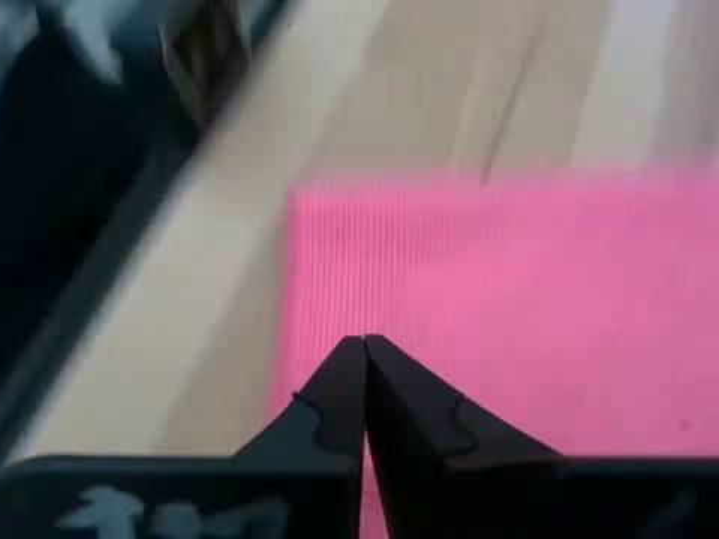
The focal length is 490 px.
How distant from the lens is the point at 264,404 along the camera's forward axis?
0.153m

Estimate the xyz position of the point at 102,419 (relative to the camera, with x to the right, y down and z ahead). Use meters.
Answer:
(-0.087, 0.051, 0.156)

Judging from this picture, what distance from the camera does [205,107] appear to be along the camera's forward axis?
0.606ft

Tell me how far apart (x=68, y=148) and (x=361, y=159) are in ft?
0.460

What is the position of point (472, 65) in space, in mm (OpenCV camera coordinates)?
(46, -85, 207)

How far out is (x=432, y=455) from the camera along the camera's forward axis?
0.061 meters

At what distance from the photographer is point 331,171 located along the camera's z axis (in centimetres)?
19.0

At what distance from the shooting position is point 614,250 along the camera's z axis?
16.5cm

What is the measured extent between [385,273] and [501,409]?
5.6 cm

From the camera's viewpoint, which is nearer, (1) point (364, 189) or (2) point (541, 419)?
(2) point (541, 419)

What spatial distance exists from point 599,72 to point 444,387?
173 mm

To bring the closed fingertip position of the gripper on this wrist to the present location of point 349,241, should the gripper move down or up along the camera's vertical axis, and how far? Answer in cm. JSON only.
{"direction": "up", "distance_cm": 2.9}

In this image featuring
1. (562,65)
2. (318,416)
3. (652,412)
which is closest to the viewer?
(318,416)

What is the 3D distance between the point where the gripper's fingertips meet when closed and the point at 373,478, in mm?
51

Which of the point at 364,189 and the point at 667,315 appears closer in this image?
the point at 667,315

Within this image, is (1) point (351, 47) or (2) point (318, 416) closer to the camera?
(2) point (318, 416)

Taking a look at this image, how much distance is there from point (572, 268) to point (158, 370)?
0.143 m

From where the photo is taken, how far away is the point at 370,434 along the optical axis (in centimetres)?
9.1

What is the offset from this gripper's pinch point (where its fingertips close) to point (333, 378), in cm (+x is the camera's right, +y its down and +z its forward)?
(-0.5, -0.1, -2.8)

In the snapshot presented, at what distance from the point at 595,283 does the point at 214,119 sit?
0.504 ft

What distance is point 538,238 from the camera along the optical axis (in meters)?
0.170

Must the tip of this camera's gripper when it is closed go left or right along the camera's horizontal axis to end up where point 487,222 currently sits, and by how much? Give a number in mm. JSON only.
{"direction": "right", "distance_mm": 44}

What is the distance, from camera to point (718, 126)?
0.597ft

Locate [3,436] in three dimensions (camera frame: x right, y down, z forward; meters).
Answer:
(-0.125, 0.059, 0.157)

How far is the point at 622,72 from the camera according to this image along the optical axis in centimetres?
19.7

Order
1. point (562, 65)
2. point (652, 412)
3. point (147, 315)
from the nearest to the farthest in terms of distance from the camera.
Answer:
point (652, 412), point (147, 315), point (562, 65)

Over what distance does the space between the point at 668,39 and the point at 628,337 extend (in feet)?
0.420
